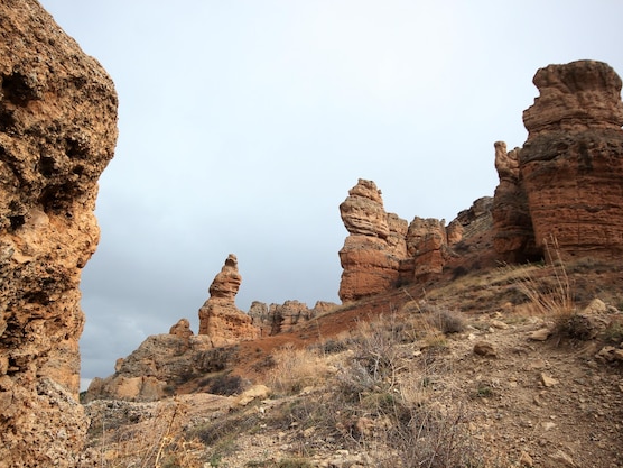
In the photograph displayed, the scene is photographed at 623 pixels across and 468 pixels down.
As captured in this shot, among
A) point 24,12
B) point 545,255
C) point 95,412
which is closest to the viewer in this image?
point 24,12

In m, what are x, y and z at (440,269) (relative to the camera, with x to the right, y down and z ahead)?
(8.50, 2.37, 27.22)

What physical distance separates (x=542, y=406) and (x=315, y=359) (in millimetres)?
6071

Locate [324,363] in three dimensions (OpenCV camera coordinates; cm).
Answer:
(28, 284, 903)

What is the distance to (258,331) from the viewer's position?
38540 millimetres

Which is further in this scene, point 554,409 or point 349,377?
point 349,377

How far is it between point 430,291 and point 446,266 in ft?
17.4

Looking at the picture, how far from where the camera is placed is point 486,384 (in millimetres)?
5130

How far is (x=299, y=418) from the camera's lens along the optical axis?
5532 mm

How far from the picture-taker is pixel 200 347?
86.0 ft

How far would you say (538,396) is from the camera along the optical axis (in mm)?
4615

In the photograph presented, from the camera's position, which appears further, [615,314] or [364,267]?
[364,267]

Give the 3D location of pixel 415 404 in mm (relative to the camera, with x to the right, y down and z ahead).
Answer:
(1136, 1872, 4534)

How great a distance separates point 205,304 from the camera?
105ft

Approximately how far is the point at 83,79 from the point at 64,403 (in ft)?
6.37

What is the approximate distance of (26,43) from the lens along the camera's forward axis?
203 centimetres

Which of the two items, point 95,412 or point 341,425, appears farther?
point 95,412

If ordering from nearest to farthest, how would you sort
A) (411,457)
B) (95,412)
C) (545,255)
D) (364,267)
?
(411,457) → (95,412) → (545,255) → (364,267)

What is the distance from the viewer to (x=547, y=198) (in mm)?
19075

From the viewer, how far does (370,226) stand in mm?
32847

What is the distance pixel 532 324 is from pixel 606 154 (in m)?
15.1

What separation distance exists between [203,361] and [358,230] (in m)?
15.3

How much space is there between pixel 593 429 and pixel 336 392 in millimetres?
3090
